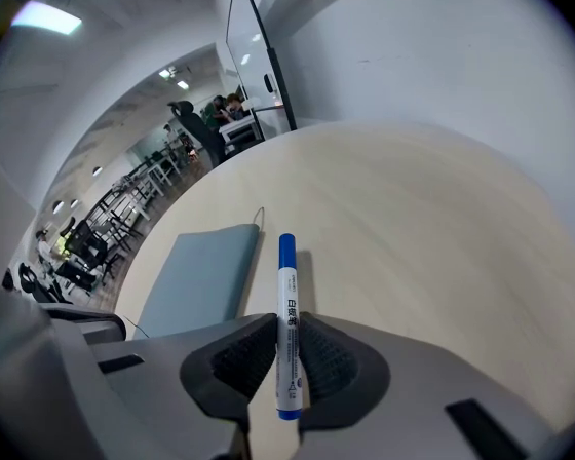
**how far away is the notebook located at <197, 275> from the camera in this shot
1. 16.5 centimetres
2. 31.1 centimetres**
1

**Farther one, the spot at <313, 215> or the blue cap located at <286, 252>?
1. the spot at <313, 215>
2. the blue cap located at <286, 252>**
1

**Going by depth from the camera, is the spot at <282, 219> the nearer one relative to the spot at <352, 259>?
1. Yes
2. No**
2

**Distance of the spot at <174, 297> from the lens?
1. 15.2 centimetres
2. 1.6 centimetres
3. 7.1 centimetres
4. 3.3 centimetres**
1

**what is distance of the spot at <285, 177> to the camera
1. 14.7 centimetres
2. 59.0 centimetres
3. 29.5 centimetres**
3

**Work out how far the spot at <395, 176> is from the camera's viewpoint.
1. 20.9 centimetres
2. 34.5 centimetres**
1

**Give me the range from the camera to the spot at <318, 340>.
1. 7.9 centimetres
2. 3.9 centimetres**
1

